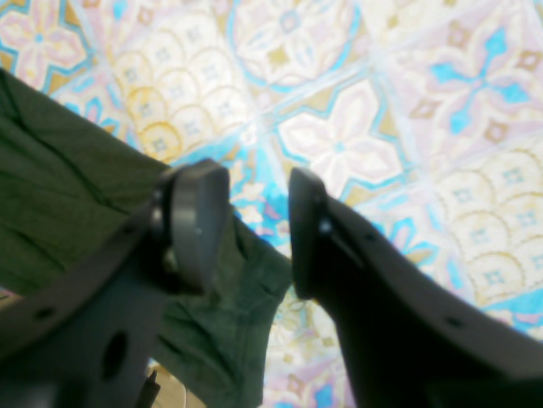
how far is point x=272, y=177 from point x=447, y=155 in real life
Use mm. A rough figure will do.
About 113 mm.
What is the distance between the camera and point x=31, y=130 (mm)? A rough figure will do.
About 234 mm.
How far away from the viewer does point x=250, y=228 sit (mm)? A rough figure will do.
About 227 mm.
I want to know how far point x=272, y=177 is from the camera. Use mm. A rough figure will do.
About 221 mm.
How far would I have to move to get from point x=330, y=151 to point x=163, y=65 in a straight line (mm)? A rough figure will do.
About 134 mm.
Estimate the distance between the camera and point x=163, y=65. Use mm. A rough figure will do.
About 218 mm.
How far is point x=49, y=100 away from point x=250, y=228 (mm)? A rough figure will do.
About 188 mm.
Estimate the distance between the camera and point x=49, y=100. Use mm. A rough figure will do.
About 230 mm.
